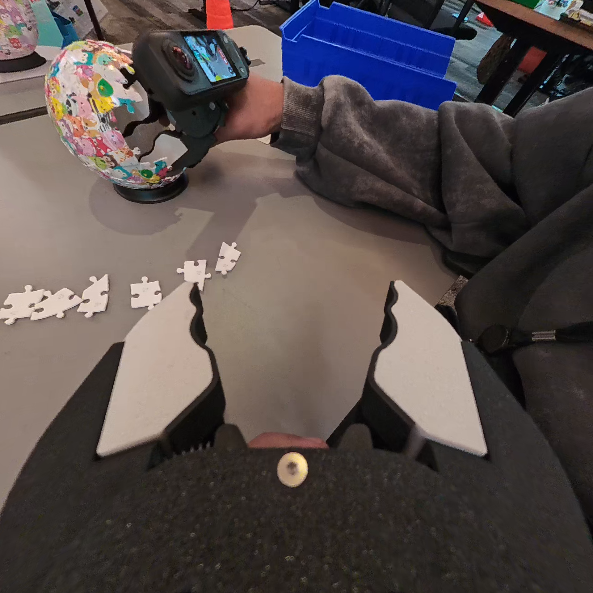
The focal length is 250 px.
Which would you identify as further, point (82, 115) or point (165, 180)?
point (165, 180)

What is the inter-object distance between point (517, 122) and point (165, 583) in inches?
17.05

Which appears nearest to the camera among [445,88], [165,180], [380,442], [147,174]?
[380,442]

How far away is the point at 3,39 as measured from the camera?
0.361m

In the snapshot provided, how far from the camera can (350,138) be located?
0.971 ft

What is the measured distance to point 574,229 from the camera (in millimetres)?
224

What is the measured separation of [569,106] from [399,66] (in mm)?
234

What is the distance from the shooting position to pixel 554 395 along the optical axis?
18.9 centimetres

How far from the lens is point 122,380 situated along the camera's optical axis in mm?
71

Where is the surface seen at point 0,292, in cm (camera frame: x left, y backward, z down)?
(28.0, -23.5, -0.3)

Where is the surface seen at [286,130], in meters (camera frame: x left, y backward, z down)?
(0.012, -0.303, -0.203)

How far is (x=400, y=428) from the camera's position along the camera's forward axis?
64mm

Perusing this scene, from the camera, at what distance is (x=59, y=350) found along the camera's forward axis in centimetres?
21.9

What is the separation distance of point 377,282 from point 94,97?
1.060 feet

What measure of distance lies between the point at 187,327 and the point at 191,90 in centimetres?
19.7

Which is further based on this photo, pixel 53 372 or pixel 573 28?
pixel 573 28

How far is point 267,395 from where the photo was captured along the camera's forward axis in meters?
0.224

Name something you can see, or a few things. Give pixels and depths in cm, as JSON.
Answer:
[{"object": "blue plastic bin", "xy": [369, 60], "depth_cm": 37.5}, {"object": "orange cone", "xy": [218, 13], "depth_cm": 142.9}, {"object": "round black stand", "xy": [150, 192], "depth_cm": 30.8}, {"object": "puzzle ball", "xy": [86, 115], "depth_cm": 21.8}]
